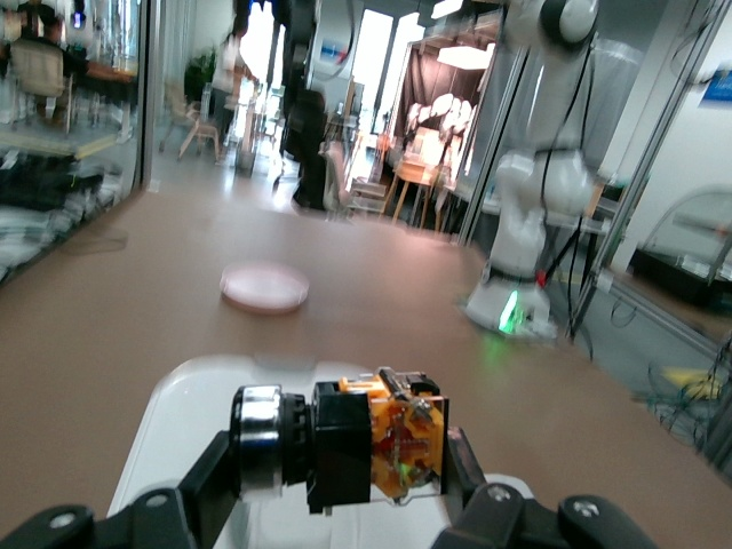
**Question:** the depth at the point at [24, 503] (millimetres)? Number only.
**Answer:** 441

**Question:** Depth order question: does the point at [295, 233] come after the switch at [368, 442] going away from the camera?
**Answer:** yep

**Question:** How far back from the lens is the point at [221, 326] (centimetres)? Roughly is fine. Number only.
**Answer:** 82

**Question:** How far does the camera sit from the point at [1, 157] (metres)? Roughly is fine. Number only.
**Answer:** 1.16

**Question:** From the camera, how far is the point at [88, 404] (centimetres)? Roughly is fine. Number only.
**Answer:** 58

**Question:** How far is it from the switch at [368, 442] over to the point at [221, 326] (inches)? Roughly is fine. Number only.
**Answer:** 29

